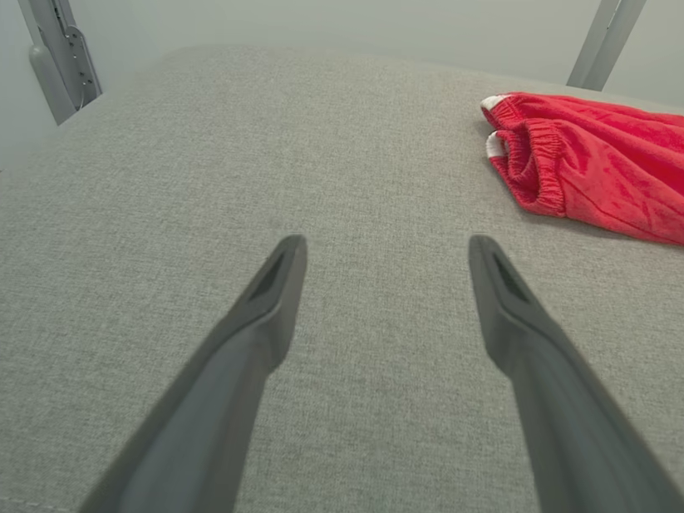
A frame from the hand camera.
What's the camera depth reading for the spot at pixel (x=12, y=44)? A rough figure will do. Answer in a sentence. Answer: It's about 0.63m away.
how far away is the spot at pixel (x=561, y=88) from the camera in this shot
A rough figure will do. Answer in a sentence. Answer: That's 0.44m.
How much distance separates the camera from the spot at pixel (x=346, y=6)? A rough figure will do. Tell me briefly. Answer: 0.69m, roughly.
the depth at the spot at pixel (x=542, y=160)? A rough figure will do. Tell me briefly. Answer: Roughly 0.24m from the viewpoint.
